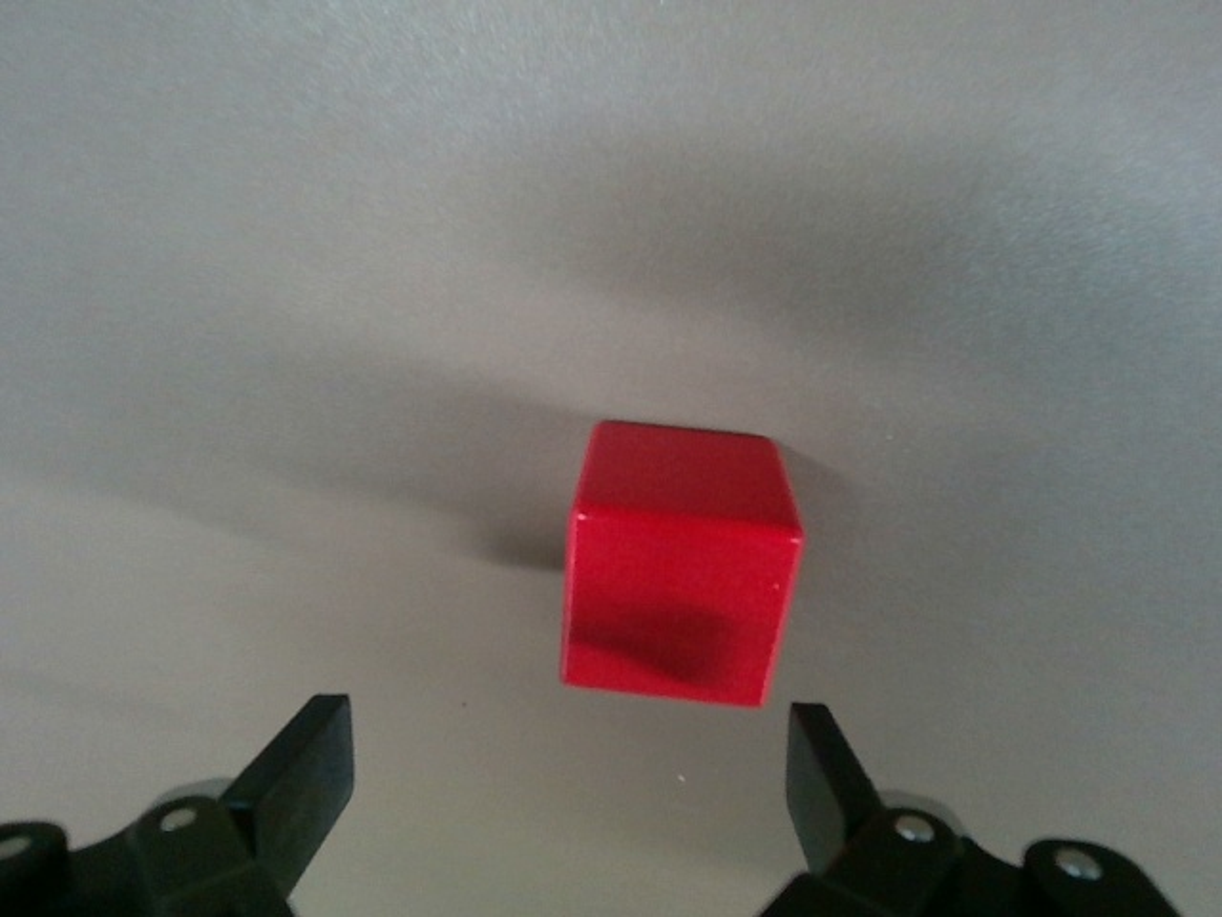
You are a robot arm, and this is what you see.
A grasp on the red cube requires a jaw opening of about 2.0 inches.
Seen from the camera, the red cube lies at a depth of 6.5 inches.
